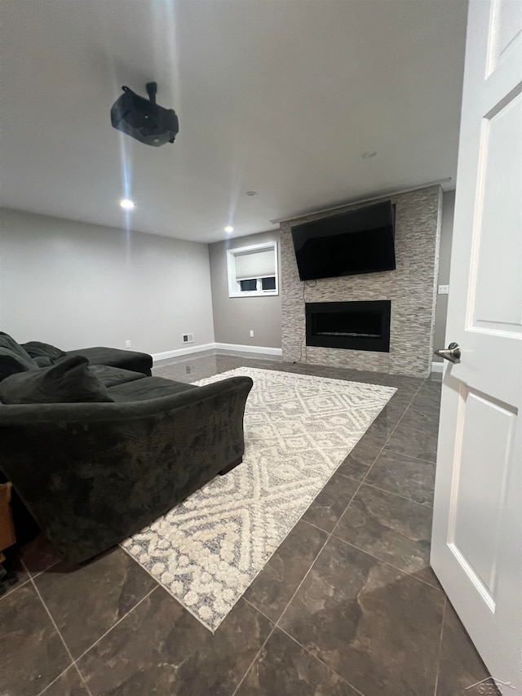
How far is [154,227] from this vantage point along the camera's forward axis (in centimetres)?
471

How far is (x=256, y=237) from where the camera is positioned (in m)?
5.39

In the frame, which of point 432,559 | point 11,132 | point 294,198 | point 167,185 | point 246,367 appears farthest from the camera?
point 246,367

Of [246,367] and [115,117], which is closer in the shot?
[115,117]

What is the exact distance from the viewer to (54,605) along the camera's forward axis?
101 centimetres

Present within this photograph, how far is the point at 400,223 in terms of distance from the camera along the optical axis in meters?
3.62

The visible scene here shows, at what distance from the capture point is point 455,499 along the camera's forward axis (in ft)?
3.10

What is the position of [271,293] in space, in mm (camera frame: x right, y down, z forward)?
(209, -1118, 5395)

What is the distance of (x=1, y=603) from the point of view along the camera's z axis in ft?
3.38

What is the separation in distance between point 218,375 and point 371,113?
3292 millimetres

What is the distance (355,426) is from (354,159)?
8.62 feet

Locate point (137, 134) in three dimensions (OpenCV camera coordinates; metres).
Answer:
(-0.85, -1.47, 1.82)

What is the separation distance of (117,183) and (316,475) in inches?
142

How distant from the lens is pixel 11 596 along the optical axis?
105cm

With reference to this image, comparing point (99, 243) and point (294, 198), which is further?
point (99, 243)

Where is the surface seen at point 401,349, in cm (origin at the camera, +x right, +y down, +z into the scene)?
(203, 2, 380)

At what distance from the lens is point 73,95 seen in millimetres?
1727

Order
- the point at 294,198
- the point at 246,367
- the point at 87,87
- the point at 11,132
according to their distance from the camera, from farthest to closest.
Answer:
1. the point at 246,367
2. the point at 294,198
3. the point at 11,132
4. the point at 87,87

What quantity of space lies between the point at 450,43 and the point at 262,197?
7.68 feet

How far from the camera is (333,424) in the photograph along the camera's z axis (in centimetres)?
236

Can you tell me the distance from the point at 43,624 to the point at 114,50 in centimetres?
268

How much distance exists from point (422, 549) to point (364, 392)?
207 cm

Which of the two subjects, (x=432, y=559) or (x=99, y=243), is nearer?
(x=432, y=559)
